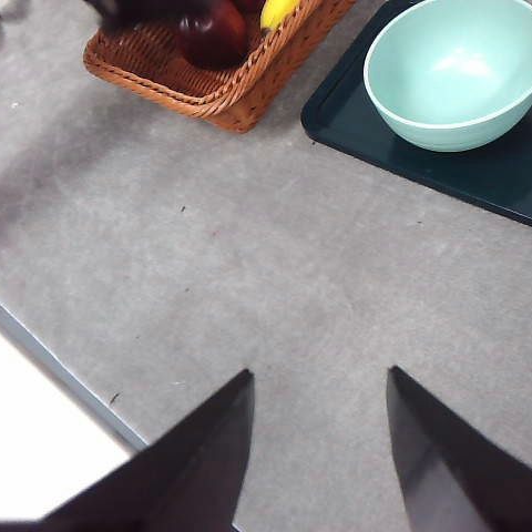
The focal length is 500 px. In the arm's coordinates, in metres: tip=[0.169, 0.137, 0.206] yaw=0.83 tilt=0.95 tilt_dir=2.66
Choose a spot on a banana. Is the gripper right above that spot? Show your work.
Banana: pixel (268, 22)
Where the gripper would land: (429, 482)
Gap right in the picture ~ -0.088 m
Gap up in the picture ~ 0.349 m
Picture right, in the arm's axes = (cos(yaw), sin(yaw)) = (cos(0.83), sin(0.83)) = (0.675, 0.738)
Picture up, in the arm's axes = (-sin(yaw), cos(yaw)) = (-0.738, 0.675)
Move = gap right * picture right + gap up * picture up = -0.088 * (0.675, 0.738) + 0.349 * (-0.738, 0.675) = (-0.317, 0.171) m
New position = tip + move = (0.169, 0.137) + (-0.317, 0.171) = (-0.148, 0.308) m
Distance to move = sqrt((-0.317)**2 + 0.171**2) = 0.360 m
Lined up (within 0.02 m)? 0.360 >= 0.02, so no
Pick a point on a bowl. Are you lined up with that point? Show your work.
Bowl: pixel (456, 69)
Where the gripper would land: (429, 482)
Gap right in the picture ~ 0.052 m
Gap up in the picture ~ 0.284 m
Picture right, in the arm's axes = (cos(yaw), sin(yaw)) = (cos(0.83), sin(0.83)) = (0.675, 0.738)
Picture up, in the arm's axes = (-sin(yaw), cos(yaw)) = (-0.738, 0.675)
Move = gap right * picture right + gap up * picture up = 0.052 * (0.675, 0.738) + 0.284 * (-0.738, 0.675) = (-0.174, 0.230) m
New position = tip + move = (0.169, 0.137) + (-0.174, 0.230) = (-0.005, 0.367) m
Distance to move = sqrt((-0.174)**2 + 0.230**2) = 0.288 m
Lined up (within 0.02 m)? 0.288 >= 0.02, so no
